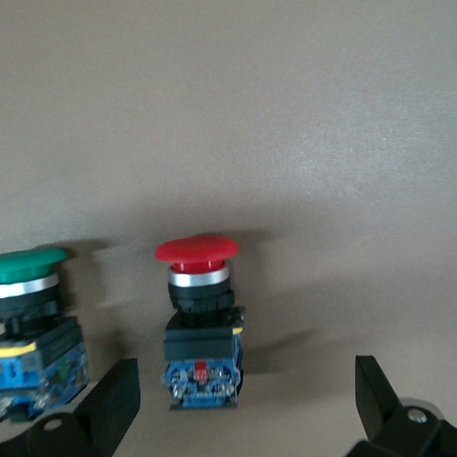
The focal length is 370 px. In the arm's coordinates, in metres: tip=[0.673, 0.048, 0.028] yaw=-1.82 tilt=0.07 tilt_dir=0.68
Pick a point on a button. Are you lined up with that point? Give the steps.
Button: pixel (201, 325)
Going straight down, the gripper lands at: (255, 332)
Offset right in the picture ≈ -0.024 m
Offset up in the picture ≈ 0.013 m
Picture right, in the arm's axes = (cos(yaw), sin(yaw)) = (cos(-1.82), sin(-1.82)) = (-0.247, -0.969)
Picture up, in the arm's axes = (-sin(yaw), cos(yaw)) = (0.969, -0.247)
Move = offset right * picture right + offset up * picture up = -0.024 * (-0.247, -0.969) + 0.013 * (0.969, -0.247) = (0.019, 0.020) m
Goal = tip + move = (0.673, 0.048) + (0.019, 0.020) = (0.692, 0.068) m
Length of the move = sqrt(0.019^2 + 0.020^2) = 0.028 m
Lined up (within 0.02 m)? 0.028 >= 0.02, so no
